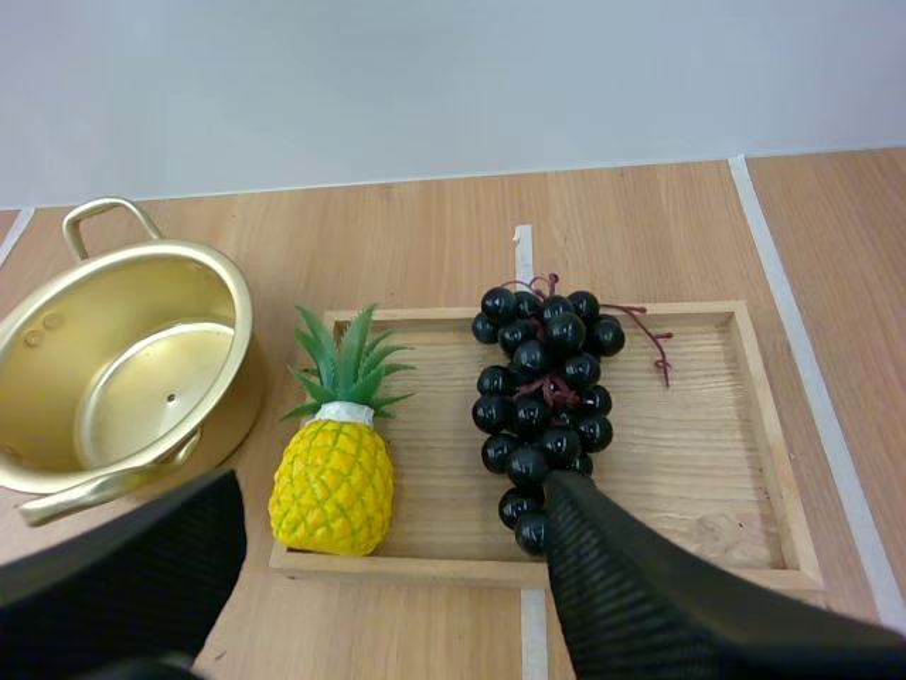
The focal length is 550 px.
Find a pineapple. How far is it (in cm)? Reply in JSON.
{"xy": [331, 499], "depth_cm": 25.0}
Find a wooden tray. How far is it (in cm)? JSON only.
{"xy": [697, 463], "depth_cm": 29.3}
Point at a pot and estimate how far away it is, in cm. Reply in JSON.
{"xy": [133, 376], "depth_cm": 37.7}
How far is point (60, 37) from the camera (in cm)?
36.4
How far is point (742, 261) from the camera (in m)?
0.368
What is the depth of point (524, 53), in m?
0.360
